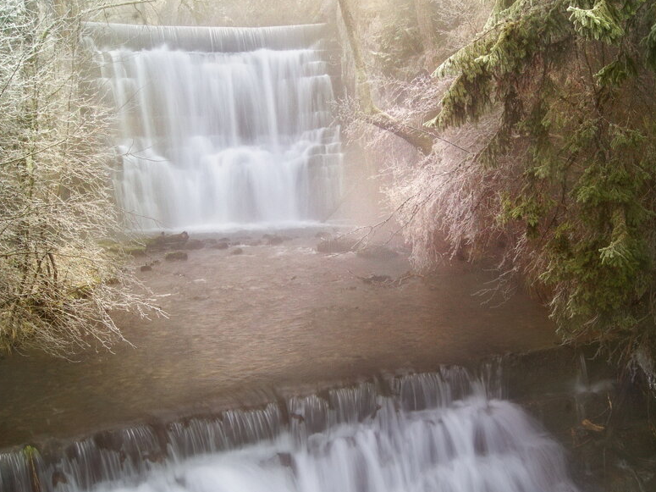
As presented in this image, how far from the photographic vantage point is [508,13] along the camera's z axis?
7442 mm

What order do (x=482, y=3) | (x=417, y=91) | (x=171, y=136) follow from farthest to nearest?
(x=171, y=136)
(x=417, y=91)
(x=482, y=3)

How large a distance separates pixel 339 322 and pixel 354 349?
111cm

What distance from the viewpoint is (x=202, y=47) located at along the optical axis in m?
18.5

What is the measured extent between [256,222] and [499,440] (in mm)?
10557

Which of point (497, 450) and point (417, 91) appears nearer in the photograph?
point (497, 450)

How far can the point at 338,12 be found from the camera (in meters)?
19.3

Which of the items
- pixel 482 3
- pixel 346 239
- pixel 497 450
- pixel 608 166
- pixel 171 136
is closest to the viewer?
pixel 608 166

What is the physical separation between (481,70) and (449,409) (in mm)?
3911

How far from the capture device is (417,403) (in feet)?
27.9

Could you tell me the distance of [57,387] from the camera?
8638 mm

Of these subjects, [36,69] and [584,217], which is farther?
[36,69]

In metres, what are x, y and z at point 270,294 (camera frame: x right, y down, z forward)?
(-0.92, 0.78, 11.94)

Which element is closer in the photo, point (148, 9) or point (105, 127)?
point (105, 127)

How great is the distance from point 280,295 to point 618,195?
20.6 feet

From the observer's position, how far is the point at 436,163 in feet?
36.0

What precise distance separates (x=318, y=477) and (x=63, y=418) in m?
2.74

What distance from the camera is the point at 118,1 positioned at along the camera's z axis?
1924 centimetres

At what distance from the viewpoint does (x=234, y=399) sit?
8.08 metres

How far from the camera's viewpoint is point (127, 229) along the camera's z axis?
15128 mm

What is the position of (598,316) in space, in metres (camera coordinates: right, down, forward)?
(2.86, 0.74, 7.52)

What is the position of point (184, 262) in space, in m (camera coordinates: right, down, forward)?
(-2.68, 0.33, 14.07)

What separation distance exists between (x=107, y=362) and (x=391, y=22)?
380 inches
